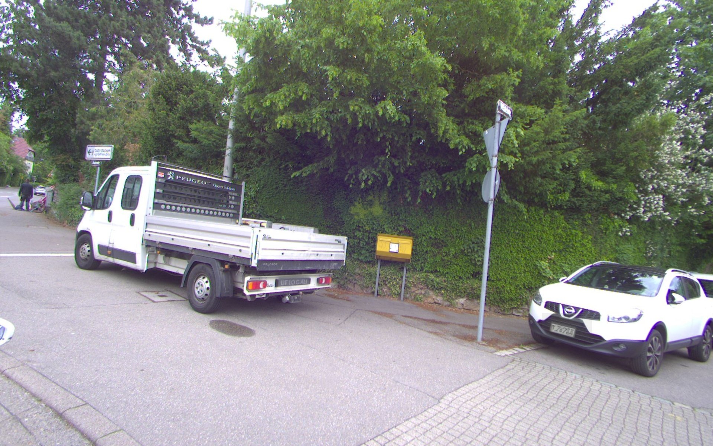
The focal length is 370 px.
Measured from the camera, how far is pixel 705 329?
21.9 feet

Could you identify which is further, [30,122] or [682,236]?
[30,122]

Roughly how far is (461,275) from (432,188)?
231cm

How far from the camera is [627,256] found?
31.6 ft

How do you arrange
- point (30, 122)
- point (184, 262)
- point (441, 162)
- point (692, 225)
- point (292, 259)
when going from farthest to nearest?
1. point (30, 122)
2. point (692, 225)
3. point (441, 162)
4. point (184, 262)
5. point (292, 259)

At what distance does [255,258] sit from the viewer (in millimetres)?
4814

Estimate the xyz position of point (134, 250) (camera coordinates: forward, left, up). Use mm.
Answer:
(6524, 3983, -295)

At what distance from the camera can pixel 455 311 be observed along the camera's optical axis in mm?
8736

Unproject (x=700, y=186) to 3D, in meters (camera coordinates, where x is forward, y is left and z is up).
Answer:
(10.08, -9.41, 1.23)

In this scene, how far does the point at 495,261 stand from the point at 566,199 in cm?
217

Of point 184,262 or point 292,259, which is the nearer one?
point 292,259

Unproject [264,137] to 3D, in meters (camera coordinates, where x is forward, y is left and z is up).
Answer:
(9.40, 2.40, 2.35)

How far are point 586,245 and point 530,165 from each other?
10.3 ft

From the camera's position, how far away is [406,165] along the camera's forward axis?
8340mm

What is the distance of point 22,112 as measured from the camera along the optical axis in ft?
51.7

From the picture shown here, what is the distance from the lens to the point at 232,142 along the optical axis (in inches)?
386

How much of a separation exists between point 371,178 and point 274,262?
11.2ft

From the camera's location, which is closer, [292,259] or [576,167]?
[292,259]

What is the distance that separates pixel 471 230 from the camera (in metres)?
8.85

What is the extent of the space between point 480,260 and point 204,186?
20.9 feet

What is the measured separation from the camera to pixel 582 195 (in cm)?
891

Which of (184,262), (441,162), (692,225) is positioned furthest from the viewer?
(692,225)

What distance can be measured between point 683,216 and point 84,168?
20.7m
